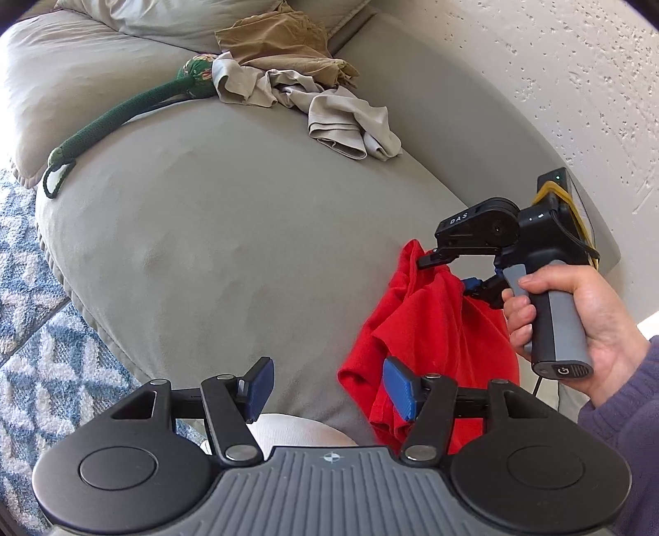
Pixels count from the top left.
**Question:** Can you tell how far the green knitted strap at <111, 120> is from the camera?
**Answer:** About 24.0 centimeters

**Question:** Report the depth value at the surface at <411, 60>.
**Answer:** About 53.6 centimeters

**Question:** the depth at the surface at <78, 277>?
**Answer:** About 18.3 centimeters

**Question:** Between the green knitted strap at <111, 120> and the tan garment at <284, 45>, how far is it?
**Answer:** About 38.5 centimeters

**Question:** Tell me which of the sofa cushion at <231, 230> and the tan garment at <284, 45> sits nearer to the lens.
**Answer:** The sofa cushion

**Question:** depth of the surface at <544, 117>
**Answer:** About 54.5 centimeters

